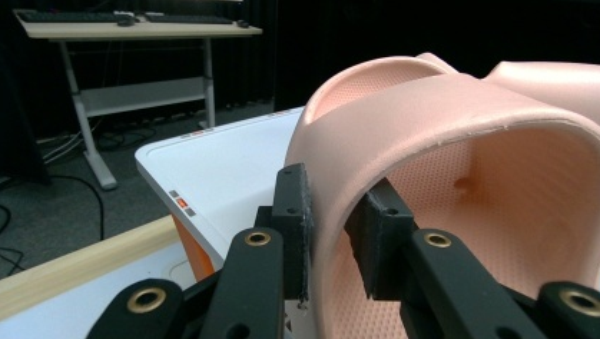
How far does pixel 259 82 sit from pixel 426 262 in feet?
8.940

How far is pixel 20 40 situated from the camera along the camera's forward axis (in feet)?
5.040

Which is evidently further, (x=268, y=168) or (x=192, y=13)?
(x=192, y=13)

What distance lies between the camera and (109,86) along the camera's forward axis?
6.082 feet

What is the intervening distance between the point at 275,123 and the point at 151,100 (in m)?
1.808

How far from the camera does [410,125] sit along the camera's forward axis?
85 mm

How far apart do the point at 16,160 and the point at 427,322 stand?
69.53 inches

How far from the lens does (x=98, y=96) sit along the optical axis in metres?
1.684

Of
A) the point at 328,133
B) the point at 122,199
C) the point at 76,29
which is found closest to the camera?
the point at 328,133

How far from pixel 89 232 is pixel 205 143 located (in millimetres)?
1331

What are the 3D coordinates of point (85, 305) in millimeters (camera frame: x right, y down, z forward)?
(-229, 145, 328)

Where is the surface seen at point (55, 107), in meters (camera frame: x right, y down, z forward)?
(-1.410, -0.355, 1.765)

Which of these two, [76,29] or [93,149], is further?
[93,149]

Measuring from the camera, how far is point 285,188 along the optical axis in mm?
91

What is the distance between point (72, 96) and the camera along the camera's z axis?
1553 mm

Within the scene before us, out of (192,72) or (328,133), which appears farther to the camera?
(192,72)

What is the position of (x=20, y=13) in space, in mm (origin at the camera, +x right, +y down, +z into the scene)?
(-1152, -644, 1268)

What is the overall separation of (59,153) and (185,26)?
1.041 metres

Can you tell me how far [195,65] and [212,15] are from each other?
33.6cm

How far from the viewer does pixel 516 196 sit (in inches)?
5.95

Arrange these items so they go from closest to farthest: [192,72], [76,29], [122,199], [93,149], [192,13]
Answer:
[76,29] → [122,199] → [93,149] → [192,13] → [192,72]

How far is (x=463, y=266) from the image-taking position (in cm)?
6.2

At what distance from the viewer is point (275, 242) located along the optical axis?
0.071m
